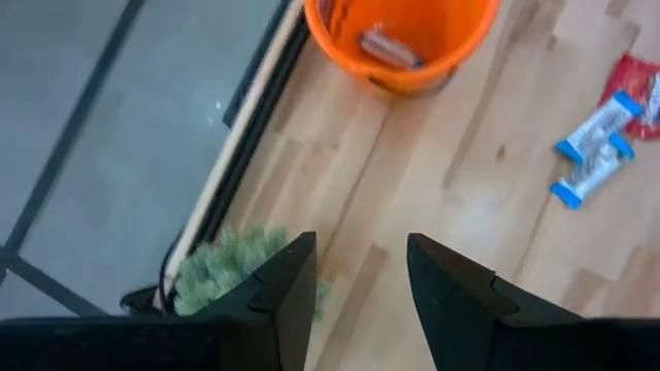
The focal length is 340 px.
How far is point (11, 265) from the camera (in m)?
1.413
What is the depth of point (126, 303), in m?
0.400
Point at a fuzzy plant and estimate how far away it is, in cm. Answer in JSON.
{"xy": [223, 262], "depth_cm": 30.5}
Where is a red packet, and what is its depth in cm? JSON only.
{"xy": [631, 77], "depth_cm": 37.6}
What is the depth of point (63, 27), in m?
1.453
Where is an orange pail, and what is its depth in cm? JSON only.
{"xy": [440, 27], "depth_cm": 37.8}
